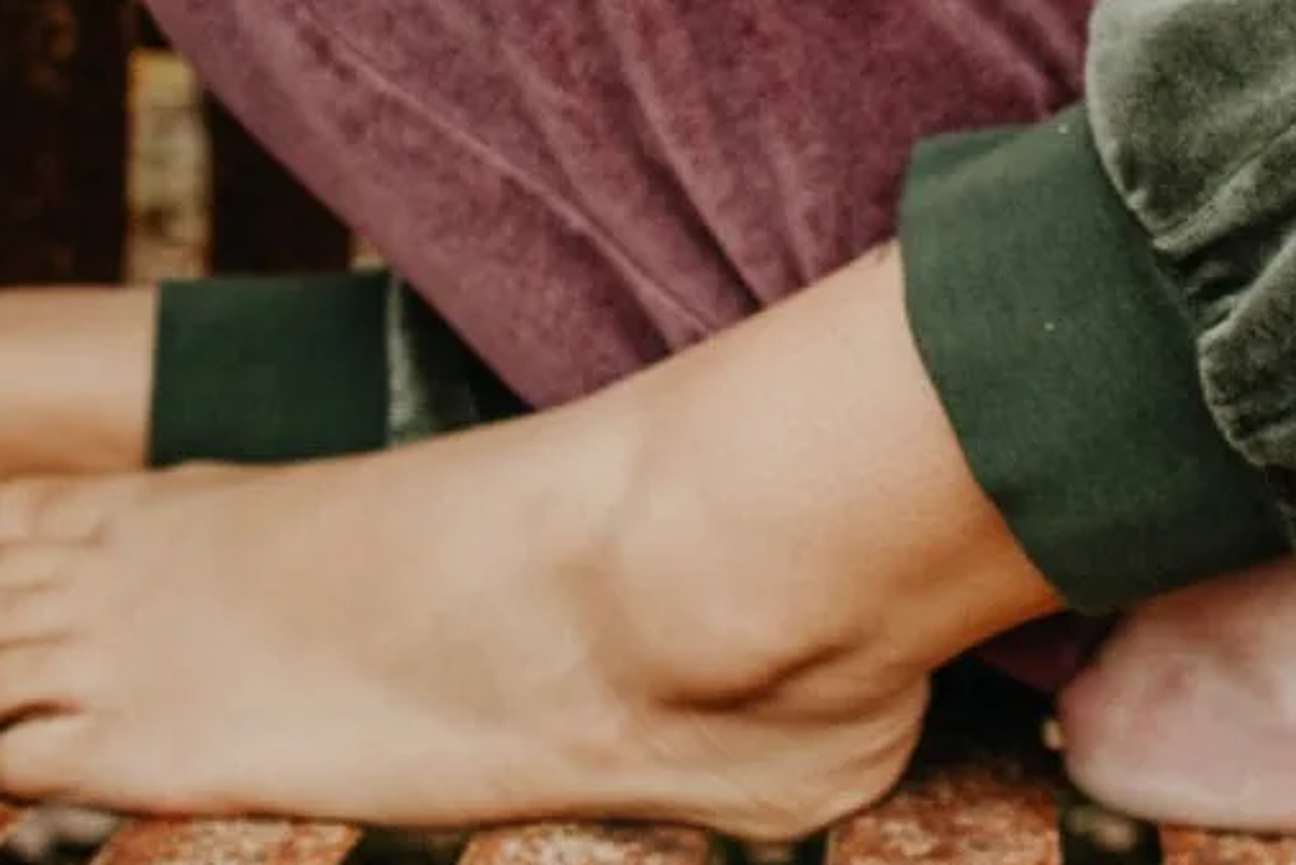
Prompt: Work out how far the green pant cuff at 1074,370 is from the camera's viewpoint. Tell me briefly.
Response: About 72.7 centimetres.

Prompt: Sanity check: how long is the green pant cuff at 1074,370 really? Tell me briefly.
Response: Around 10.5 centimetres long.

